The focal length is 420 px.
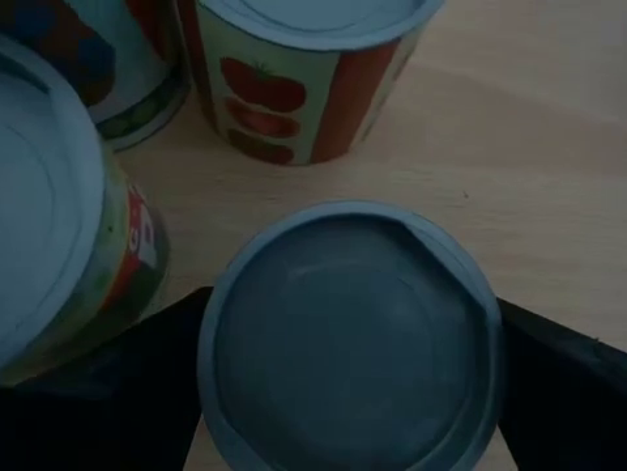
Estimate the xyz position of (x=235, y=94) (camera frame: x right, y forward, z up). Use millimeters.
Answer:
(-19, 104, 35)

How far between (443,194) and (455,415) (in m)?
0.07

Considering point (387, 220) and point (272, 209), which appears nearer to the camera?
point (387, 220)

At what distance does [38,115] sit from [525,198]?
0.459ft

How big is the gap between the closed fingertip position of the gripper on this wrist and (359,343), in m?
0.02

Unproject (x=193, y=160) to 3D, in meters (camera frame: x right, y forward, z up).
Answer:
(-0.037, 0.132, 0.024)

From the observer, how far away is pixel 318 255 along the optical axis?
94 millimetres

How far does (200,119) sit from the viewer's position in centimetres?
13.6

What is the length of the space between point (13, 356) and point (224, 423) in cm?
4.1

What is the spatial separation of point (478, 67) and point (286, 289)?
0.380ft

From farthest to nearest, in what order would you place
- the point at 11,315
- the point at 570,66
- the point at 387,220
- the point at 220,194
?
the point at 570,66 > the point at 220,194 > the point at 387,220 > the point at 11,315

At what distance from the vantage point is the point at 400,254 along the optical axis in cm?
9.5

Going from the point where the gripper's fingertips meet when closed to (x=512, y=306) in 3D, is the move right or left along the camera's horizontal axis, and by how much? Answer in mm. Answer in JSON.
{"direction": "right", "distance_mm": 36}

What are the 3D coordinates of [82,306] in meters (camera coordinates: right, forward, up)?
(-0.040, 0.073, -0.012)

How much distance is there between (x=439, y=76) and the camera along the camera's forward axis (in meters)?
0.15

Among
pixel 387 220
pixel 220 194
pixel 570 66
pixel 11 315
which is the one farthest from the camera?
pixel 570 66

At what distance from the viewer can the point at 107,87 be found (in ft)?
0.34

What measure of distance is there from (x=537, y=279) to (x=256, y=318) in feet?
0.32

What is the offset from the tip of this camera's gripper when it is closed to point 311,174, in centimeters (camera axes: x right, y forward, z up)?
(-1.0, 2.7, 4.0)

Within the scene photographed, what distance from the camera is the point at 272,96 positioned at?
0.324 feet

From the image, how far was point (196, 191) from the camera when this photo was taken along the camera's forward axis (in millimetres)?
130

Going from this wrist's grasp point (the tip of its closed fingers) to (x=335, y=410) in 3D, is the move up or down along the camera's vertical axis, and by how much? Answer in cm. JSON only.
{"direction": "down", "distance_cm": 1.8}

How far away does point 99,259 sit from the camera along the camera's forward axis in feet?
0.24

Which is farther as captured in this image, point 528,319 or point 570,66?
point 570,66

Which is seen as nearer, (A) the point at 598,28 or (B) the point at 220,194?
(B) the point at 220,194

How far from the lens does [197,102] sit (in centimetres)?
13.7

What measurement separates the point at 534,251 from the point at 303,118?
0.09 meters
